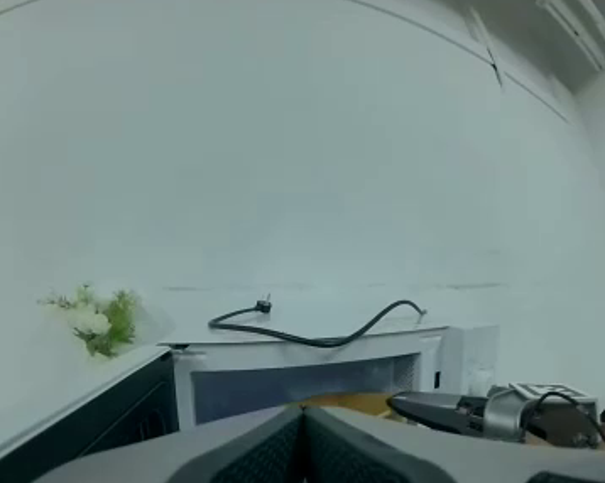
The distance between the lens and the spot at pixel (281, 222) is 0.627 meters.
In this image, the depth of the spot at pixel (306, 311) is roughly 0.593 meters.
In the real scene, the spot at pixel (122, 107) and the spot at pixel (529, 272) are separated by 1.515 meters, point to point.
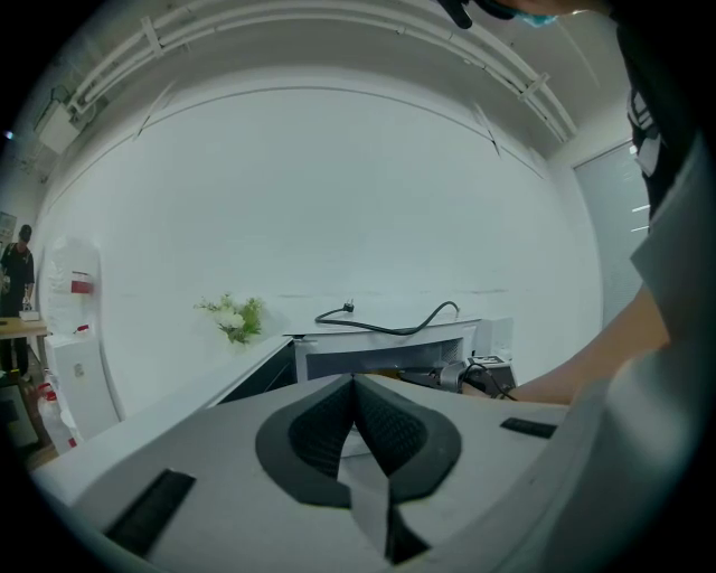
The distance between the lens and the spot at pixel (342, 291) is 0.574 meters.
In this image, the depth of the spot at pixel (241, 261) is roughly 0.521 meters.
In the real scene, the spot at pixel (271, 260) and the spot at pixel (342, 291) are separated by 0.271 meters, point to point.
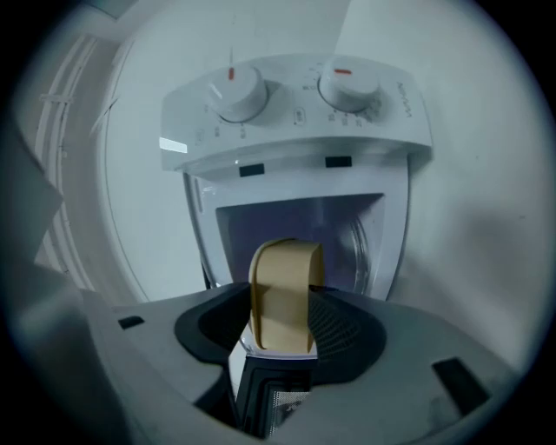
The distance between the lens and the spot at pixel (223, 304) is 0.064 meters.
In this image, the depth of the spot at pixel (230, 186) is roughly 0.125 meters.
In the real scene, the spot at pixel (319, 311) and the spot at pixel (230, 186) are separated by 0.131 meters, point to point.
